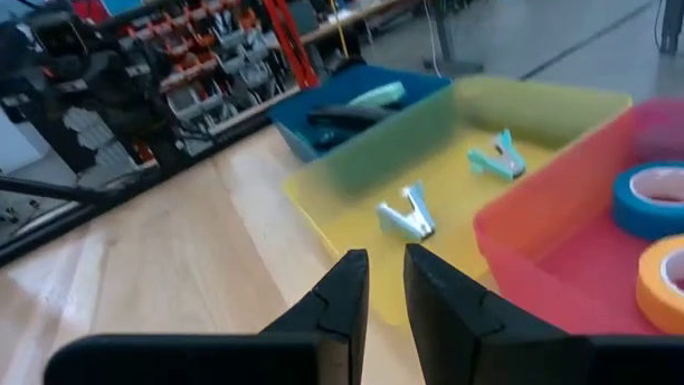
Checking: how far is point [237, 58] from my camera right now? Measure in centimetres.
about 224 centimetres
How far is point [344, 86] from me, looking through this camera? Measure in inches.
about 25 inches
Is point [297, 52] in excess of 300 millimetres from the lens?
yes
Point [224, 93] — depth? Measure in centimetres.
about 232 centimetres
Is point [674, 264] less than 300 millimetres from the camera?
yes
